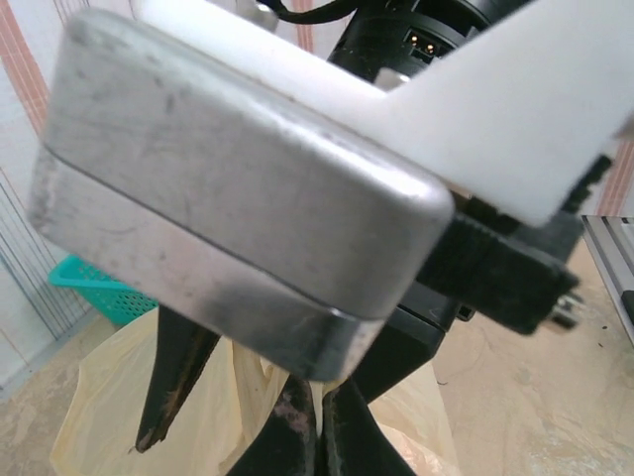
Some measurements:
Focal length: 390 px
Pixel <52, 255> is at a depth of 55.4 centimeters.
Going straight from pixel <509, 459> to pixel <587, 382> covers 13.5 centimeters.
From pixel <52, 255> to pixel <108, 325> it is 13.0 centimeters.
From where the picture was taken, pixel <519, 442> is about 36.2 centimeters away.
Comparing pixel <509, 459> and pixel <19, 278>, the smaller distance from the camera belongs to pixel <509, 459>.
The distance from the camera to pixel <22, 57> exceeds that to pixel <587, 382> by 8.7 centimeters.
